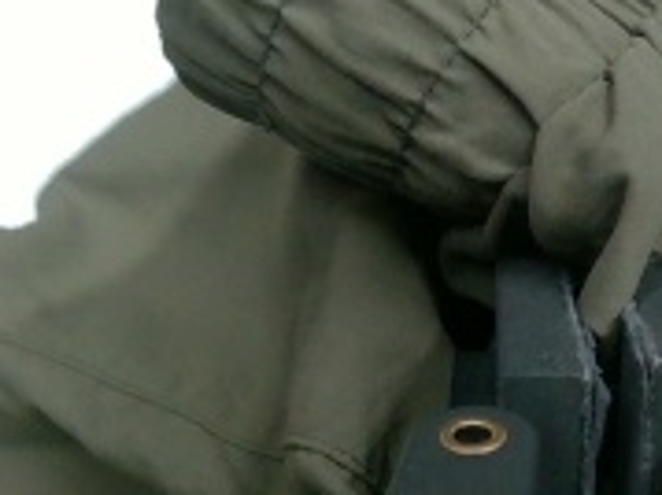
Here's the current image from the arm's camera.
How far are the gathered elastic waistband at pixel [504, 20] and pixel [101, 441] from each other? A rough figure will do. Don't use digits.
Thirteen centimetres
Checking: how far is the gathered elastic waistband at pixel [504, 20] from my camera right now? A rough figure will do. Don't use digits.
Ten centimetres
Could you check which is nearer to the camera, pixel [508, 227] or pixel [101, 441]?
Pixel [508, 227]
Where along the depth axis is pixel [634, 208], counting from the camera? A rough figure will do. Don't use digits.
Nine centimetres
How far does the camera sit from pixel [149, 374]? A rough figure will do. Don't use digits.
Twenty centimetres
Is the camera more than 10 centimetres away from pixel [190, 249]? True or false?
True
